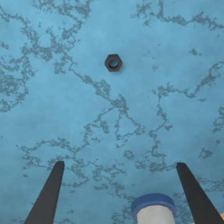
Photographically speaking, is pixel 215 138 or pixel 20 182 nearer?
pixel 215 138

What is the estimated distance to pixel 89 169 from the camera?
383 millimetres

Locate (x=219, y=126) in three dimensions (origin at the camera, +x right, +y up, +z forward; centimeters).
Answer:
(16.5, -2.3, 33.8)

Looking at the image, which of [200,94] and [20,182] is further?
[20,182]

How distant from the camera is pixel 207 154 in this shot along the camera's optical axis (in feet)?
1.216

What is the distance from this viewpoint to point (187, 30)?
0.838 feet

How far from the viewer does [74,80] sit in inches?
11.21

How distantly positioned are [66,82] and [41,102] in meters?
0.050

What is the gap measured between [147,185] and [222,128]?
17.0 centimetres

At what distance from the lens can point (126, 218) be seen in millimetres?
471

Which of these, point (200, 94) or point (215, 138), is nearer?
point (200, 94)

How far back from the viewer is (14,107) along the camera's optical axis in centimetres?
30.4

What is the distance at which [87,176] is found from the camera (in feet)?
1.286

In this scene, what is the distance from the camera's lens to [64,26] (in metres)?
0.246

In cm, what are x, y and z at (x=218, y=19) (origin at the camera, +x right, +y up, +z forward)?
(12.1, 10.6, 25.0)

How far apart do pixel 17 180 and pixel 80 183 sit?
118 millimetres

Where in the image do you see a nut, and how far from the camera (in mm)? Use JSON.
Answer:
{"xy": [114, 68], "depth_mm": 271}

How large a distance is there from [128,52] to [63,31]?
82 mm
